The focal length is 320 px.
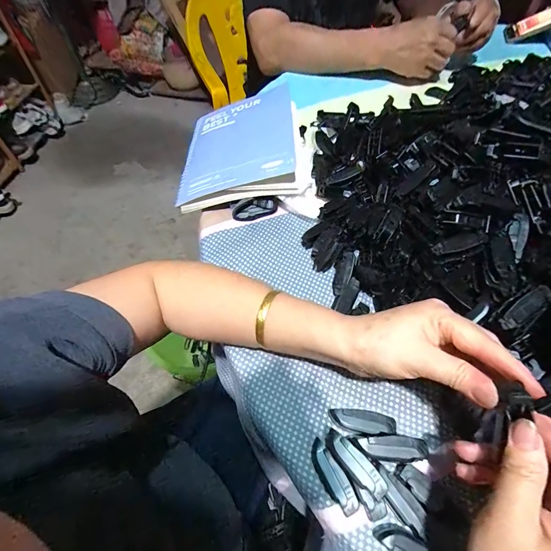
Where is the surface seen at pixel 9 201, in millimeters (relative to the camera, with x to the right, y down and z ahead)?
(-1331, -370, 1587)

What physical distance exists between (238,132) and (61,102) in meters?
2.322

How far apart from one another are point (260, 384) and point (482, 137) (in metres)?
0.324

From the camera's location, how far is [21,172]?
6.198 ft

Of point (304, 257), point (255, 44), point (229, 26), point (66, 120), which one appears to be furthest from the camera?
point (66, 120)

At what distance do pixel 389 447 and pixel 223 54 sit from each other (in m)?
1.615

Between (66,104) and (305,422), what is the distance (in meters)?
2.662

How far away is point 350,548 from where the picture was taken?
0.241 m

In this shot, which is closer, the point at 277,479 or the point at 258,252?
the point at 258,252

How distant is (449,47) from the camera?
1.837ft

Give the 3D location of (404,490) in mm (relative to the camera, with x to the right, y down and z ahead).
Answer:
(99, 165, 243)

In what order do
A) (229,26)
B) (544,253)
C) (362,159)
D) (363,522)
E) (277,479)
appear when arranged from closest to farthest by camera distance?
(363,522) < (544,253) < (362,159) < (277,479) < (229,26)

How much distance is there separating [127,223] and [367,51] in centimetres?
152.9

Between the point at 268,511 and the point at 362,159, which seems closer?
the point at 362,159

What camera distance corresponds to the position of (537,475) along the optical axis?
0.563 ft

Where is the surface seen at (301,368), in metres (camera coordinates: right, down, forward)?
(0.026, 0.092, 0.311)

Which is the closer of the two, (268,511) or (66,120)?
(268,511)

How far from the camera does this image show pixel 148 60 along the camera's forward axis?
233.0 cm

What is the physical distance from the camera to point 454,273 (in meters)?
0.303

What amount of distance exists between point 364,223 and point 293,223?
9.6cm

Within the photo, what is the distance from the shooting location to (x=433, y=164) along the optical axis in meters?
0.345

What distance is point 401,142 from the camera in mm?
412

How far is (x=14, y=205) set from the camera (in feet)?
5.285
